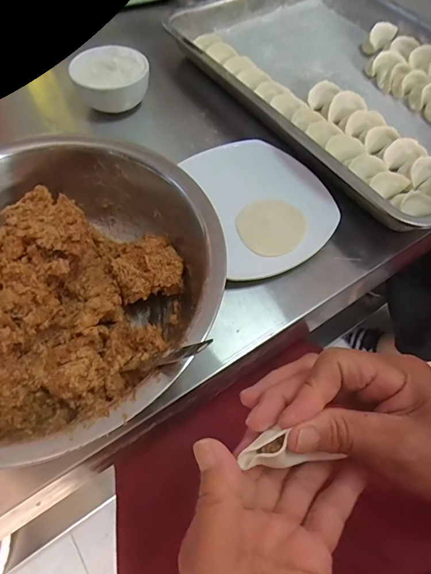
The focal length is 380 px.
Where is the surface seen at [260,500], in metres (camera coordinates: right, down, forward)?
(0.026, 0.124, 0.222)

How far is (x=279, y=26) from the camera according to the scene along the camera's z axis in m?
0.641

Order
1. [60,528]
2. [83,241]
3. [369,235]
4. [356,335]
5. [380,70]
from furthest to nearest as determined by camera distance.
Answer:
[356,335]
[60,528]
[380,70]
[369,235]
[83,241]

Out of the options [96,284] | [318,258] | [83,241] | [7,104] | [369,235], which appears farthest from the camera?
[7,104]

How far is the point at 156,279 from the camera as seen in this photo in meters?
0.332

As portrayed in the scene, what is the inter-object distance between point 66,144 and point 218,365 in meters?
0.252

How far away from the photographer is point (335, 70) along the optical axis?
0.591 meters

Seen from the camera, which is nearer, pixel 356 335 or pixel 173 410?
pixel 173 410

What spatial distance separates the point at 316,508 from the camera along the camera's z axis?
0.218 meters

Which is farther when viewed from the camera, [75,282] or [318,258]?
[318,258]

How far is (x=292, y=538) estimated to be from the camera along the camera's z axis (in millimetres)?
207

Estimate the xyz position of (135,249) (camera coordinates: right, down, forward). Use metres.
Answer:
(-0.072, -0.034, 0.348)

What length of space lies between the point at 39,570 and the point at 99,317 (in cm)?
73.2

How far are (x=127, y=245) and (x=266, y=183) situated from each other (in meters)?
0.185

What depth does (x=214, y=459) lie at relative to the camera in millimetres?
193

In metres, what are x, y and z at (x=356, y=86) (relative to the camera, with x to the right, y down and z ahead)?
(0.210, -0.299, 0.573)

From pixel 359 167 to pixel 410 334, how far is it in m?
0.539

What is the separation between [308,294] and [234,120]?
0.292 metres

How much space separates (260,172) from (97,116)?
0.261 m

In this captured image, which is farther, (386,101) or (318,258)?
(386,101)

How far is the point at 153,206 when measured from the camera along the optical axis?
37.5 cm

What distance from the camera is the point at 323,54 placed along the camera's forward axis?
617mm

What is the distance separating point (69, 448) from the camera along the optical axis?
0.223 metres
